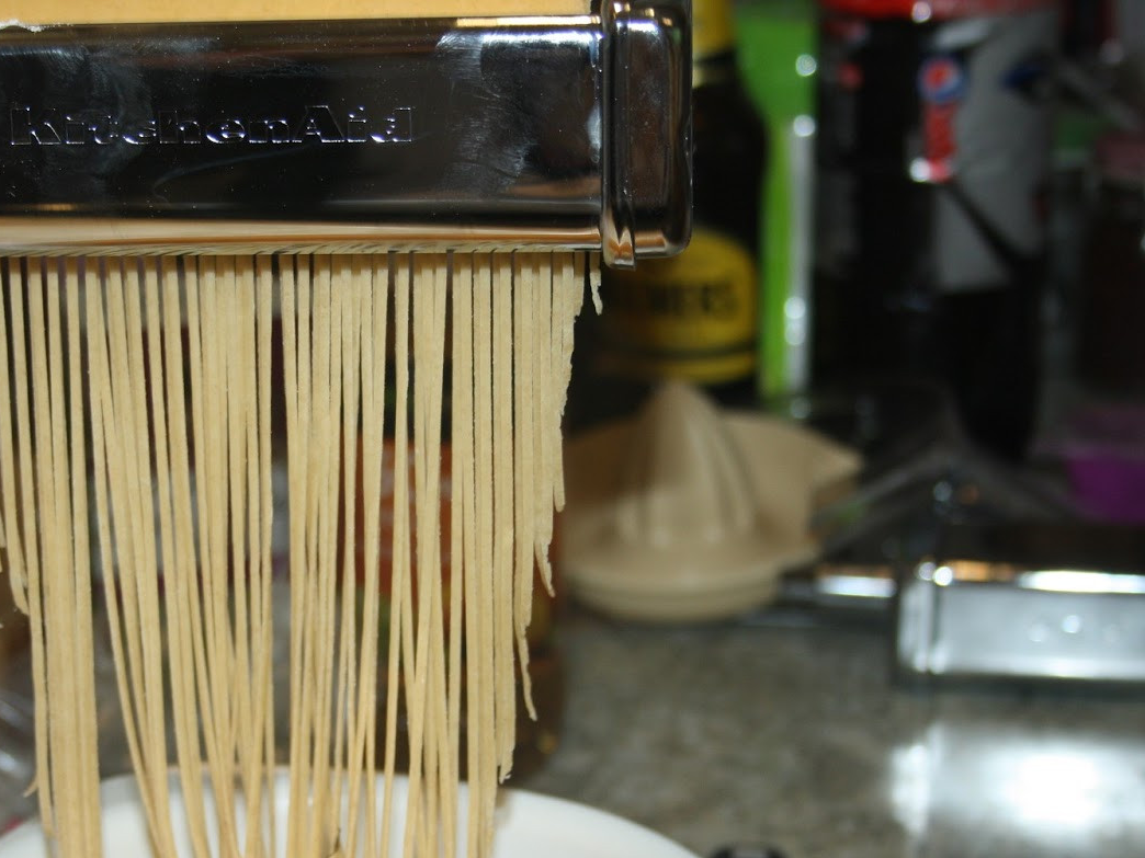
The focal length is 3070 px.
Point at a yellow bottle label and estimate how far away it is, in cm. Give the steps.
Pixel: (681, 315)
Endpoints: (590, 364), (759, 277)
Span in the image = √((759 − 590)² + (364 − 277)²) = 190 px
Real span ≈ 5.9 cm
Depth = focal length × real span / span in the image = 3070 × 5.9 / 190 = 95.3 cm
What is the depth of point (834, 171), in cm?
95.6
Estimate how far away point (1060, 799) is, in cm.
76.8
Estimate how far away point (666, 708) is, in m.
0.821
